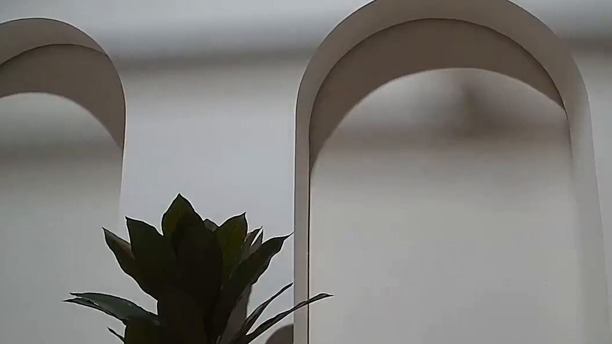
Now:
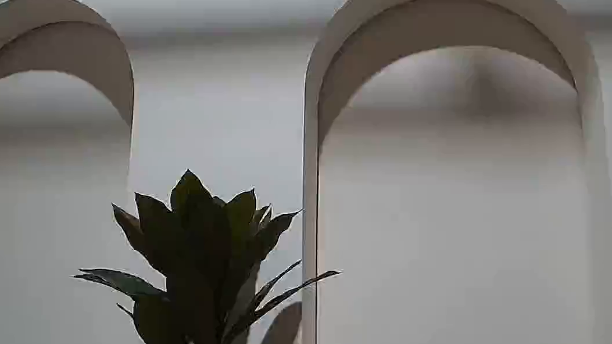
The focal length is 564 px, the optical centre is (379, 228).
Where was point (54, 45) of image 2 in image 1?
[46, 67]
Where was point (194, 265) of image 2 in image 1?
[185, 288]
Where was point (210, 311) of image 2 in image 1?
[201, 335]
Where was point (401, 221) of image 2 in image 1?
[392, 242]
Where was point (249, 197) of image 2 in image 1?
[240, 221]
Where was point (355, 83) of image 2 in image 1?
[346, 106]
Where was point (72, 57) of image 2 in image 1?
[64, 80]
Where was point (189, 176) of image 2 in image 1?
[180, 200]
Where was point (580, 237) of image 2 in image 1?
[570, 256]
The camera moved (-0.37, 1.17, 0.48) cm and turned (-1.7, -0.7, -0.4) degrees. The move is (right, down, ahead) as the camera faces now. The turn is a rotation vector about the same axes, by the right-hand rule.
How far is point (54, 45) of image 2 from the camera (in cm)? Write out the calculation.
Match in image 1: (46, 67)
Lens distortion: too large to triangulate
Depth ≈ 178.6 cm
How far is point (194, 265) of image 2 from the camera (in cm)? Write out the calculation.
Match in image 1: (185, 288)
Lens distortion: small
Corrected for the turn = (185, 288) rotated by (1.7, 0.7, 0.4) degrees = (193, 270)
Parallax in y = 270 - 265 = 5 px, too small to triangulate
Depth ≈ 114.3 cm
